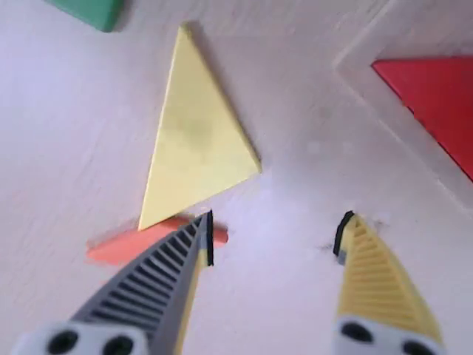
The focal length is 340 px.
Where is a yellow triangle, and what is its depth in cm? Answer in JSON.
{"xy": [204, 154], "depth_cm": 14.6}
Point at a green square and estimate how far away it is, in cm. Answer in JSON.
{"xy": [100, 14], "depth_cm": 12.0}
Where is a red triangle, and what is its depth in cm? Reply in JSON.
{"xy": [434, 86], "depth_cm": 13.3}
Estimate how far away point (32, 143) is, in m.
0.145
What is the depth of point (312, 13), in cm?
12.0
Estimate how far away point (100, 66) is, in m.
0.129
